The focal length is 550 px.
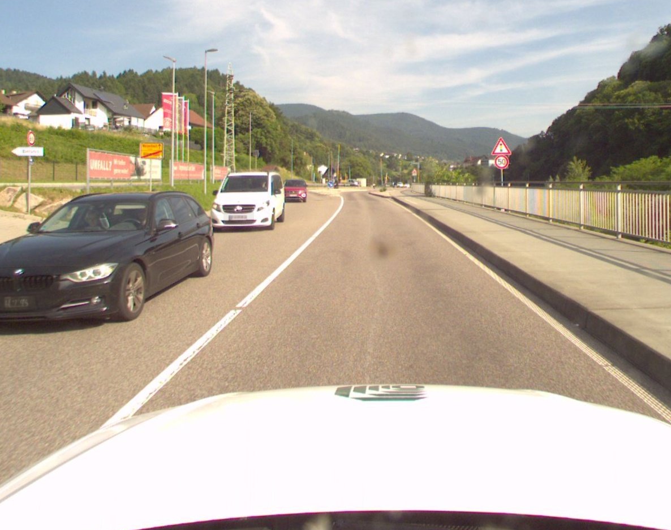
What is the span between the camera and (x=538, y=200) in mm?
16844

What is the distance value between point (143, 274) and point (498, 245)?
6706 mm

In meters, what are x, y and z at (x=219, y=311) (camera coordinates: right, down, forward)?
(-1.31, 0.50, 6.66)

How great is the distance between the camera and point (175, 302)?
7278 millimetres

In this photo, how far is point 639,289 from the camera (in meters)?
6.21

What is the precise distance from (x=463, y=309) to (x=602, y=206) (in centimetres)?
756

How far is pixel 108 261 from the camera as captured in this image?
644 cm

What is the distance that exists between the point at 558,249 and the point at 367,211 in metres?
16.5

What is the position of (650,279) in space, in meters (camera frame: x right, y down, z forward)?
(4.00, 0.18, 6.78)

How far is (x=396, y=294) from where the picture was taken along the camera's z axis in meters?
7.32

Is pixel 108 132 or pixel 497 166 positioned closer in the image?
pixel 497 166

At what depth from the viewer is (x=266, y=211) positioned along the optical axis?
681 inches

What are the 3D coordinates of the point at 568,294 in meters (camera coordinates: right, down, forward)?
(2.66, 0.32, 6.15)

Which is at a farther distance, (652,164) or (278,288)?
(652,164)

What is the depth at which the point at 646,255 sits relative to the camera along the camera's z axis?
8.70 m

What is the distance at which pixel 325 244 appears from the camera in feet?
42.7

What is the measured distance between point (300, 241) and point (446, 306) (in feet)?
24.4

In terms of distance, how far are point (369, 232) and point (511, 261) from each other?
7.26 metres

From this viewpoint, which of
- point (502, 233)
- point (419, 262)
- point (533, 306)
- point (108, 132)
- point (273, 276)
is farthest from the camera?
point (108, 132)

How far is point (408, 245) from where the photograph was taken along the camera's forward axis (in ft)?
41.4

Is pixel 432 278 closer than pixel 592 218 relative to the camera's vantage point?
Yes

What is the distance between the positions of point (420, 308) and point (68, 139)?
71368mm

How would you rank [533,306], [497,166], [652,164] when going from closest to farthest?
[533,306] → [497,166] → [652,164]
